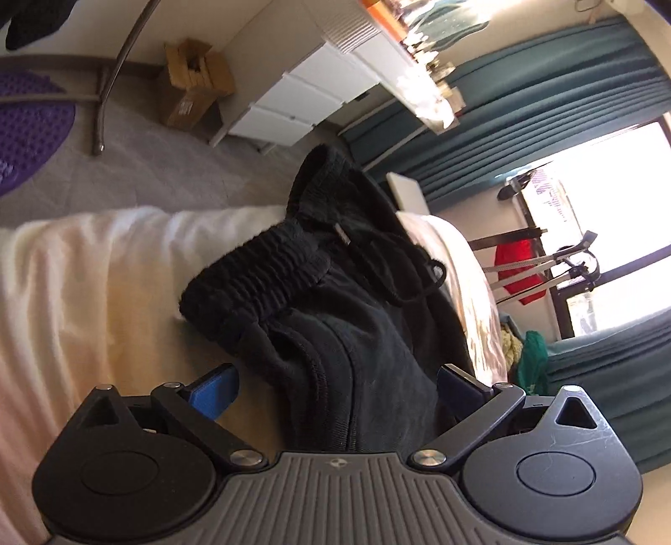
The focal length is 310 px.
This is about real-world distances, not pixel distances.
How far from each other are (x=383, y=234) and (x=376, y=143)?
186.0 centimetres

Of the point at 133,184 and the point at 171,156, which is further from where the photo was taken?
the point at 171,156

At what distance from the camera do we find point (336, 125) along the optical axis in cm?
192.6

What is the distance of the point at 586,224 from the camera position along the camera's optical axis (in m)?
1.589

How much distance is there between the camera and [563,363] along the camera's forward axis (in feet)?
5.180

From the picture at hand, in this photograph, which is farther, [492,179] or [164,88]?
[492,179]

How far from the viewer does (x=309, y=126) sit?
1.177m

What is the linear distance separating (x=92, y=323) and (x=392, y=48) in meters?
1.138

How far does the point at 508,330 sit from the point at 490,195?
0.854m

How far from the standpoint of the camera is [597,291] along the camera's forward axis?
1.572m

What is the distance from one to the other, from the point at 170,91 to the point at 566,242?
7.695 ft

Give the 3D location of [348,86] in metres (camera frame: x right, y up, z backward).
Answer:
(0.035, 0.761, -0.980)

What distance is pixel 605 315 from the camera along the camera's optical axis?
5.055 ft

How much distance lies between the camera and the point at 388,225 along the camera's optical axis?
361mm

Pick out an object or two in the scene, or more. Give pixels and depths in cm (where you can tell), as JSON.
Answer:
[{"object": "purple mat", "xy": [29, 126]}, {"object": "metal rack leg", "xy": [113, 76], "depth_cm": 57.0}, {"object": "pale bedsheet", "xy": [92, 268], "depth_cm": 15.2}, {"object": "cardboard box", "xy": [193, 80], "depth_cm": 81.0}]

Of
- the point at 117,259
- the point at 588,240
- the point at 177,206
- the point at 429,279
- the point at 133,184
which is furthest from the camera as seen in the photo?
the point at 588,240

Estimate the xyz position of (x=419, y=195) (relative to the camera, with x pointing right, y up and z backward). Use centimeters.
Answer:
(40.7, 48.6, -150.2)

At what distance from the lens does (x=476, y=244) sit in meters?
1.149
